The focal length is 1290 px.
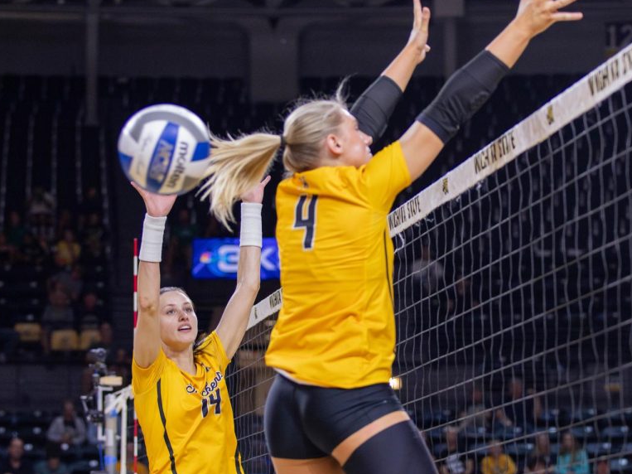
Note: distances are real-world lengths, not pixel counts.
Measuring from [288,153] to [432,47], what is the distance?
19933 millimetres

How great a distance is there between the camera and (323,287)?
3.93 meters

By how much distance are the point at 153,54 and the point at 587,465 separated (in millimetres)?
13701

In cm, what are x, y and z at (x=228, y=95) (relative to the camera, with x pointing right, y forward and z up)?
(-160, 2367, 258)

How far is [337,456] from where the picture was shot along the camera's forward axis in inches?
151

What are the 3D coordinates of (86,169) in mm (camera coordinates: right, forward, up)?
(-4093, 23136, 1202)

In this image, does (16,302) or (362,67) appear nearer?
(16,302)

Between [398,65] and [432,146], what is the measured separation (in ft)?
1.85

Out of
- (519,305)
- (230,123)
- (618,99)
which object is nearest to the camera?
(618,99)

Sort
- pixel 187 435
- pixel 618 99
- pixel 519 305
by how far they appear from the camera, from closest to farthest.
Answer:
1. pixel 187 435
2. pixel 618 99
3. pixel 519 305

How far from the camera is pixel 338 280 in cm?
391

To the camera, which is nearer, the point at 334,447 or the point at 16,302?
the point at 334,447

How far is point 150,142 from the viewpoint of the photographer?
14.6ft

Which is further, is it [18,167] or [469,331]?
[18,167]

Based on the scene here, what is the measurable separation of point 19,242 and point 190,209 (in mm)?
2951

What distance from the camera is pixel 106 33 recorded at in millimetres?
24359

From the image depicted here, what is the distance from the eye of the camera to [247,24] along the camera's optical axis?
2312 cm

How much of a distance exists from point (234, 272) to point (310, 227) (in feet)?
55.7

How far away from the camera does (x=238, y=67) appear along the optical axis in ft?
80.9

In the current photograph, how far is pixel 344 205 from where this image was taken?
12.9ft

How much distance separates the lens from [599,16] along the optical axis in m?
22.1

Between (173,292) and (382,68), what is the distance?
18.6 m

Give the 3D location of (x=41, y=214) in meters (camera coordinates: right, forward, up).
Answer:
(-4.61, 21.83, 0.38)
